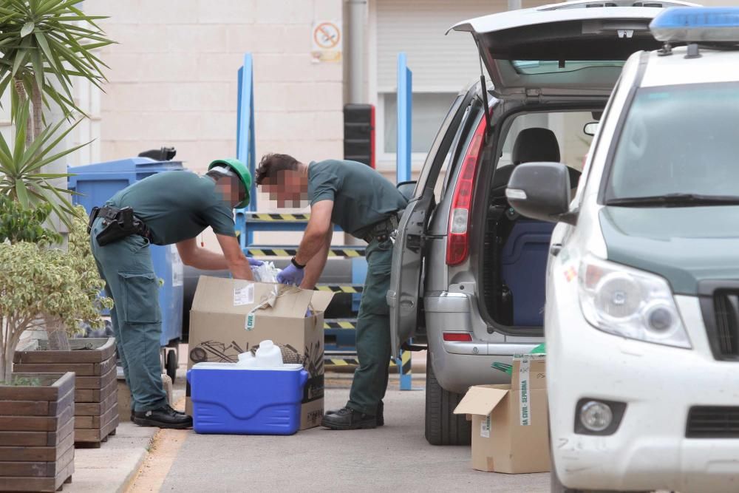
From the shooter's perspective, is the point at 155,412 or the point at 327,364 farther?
the point at 327,364

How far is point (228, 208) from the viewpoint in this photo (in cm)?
1466

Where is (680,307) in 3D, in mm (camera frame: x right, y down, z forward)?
(921, 182, 7254)

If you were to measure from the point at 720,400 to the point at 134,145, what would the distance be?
1022 inches

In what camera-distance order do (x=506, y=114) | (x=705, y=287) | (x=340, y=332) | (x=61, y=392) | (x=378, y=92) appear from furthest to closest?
(x=378, y=92)
(x=340, y=332)
(x=506, y=114)
(x=61, y=392)
(x=705, y=287)

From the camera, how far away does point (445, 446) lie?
1366cm

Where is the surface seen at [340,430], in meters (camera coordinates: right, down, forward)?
(-0.18, 1.12, 14.92)

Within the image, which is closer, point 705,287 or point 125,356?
point 705,287

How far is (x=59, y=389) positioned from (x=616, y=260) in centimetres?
331

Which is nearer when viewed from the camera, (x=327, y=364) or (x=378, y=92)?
(x=327, y=364)

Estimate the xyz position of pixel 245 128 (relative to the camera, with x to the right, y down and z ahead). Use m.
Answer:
(-1.12, -1.06, 22.14)

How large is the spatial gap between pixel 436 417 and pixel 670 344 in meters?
6.29

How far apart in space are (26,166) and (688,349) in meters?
5.72

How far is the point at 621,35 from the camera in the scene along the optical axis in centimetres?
1101

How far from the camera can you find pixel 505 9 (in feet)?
116

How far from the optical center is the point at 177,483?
37.9 ft

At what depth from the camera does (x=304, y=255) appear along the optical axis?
14945 mm

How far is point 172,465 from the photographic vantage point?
1243cm

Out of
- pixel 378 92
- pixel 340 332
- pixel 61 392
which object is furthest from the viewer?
pixel 378 92

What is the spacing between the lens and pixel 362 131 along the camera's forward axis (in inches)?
1141

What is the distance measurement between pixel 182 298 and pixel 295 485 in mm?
8655

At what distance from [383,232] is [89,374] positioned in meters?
2.89

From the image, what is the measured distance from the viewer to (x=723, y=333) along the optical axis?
23.6 feet
